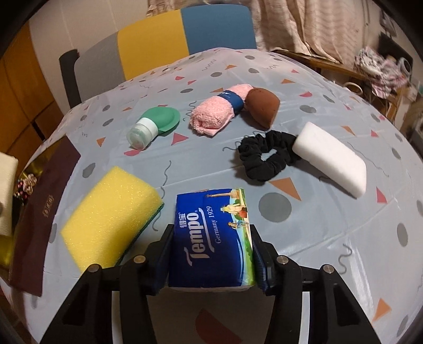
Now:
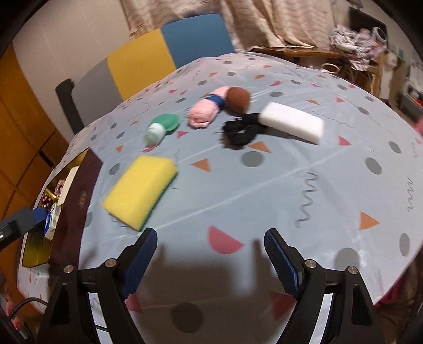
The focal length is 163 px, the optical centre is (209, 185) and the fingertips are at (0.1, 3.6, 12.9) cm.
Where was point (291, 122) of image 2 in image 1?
[335, 163]
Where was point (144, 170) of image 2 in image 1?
[116, 192]
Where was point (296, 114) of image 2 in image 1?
[340, 151]
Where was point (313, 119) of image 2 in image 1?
[357, 162]
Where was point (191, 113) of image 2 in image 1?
[197, 112]
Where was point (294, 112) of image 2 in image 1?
[338, 147]
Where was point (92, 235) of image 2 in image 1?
[54, 259]
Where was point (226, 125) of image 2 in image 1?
[247, 146]
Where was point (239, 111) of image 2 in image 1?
[263, 124]
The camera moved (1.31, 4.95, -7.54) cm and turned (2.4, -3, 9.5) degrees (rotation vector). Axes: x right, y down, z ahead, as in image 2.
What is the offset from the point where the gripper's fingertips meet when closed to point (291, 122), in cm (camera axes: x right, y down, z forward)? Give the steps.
Same point in image 1: (335, 163)
Lens distortion: too large to triangulate
Depth ≈ 20.0 cm
Right of the camera ≈ 11.6 cm
Down from the camera ≈ -8.9 cm
Offset = (right, down, depth) - fingertips = (11.6, -8.9, 20.0) - (0.1, 3.6, 12.9) = (11.5, -12.5, 7.1) cm
Would the fingertips close on that exact spot? no
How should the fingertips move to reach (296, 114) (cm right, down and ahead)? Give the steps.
Same point in image 1: (340, 151)
Lens distortion: too large to triangulate
Depth ≈ 20.6 cm
Right of the camera ≈ 13.2 cm
Down from the camera ≈ -10.7 cm
Offset = (right, down, depth) - fingertips = (13.2, -10.7, 20.6) - (0.1, 3.6, 12.9) = (13.1, -14.3, 7.7) cm
Would the fingertips close on that exact spot? no
